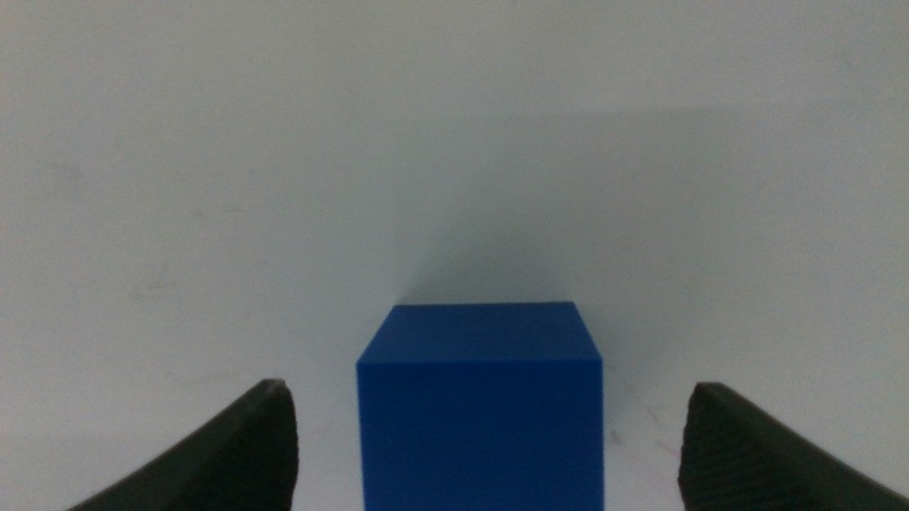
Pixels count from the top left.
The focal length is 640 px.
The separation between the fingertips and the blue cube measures 0.6 inches.
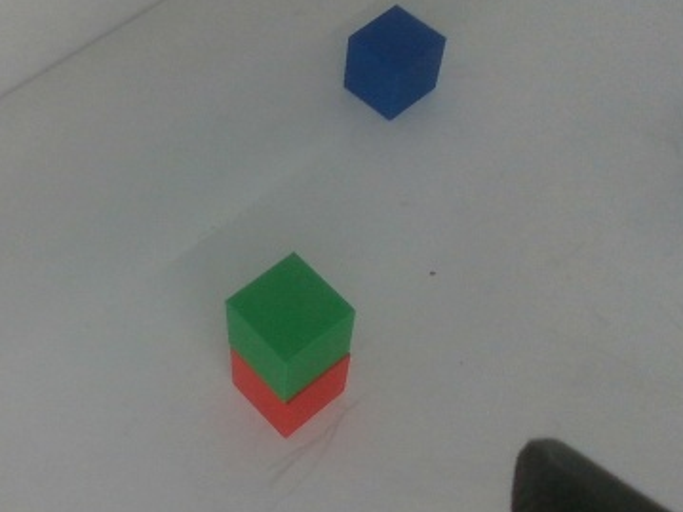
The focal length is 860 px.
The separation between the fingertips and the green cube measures 12.6 inches.
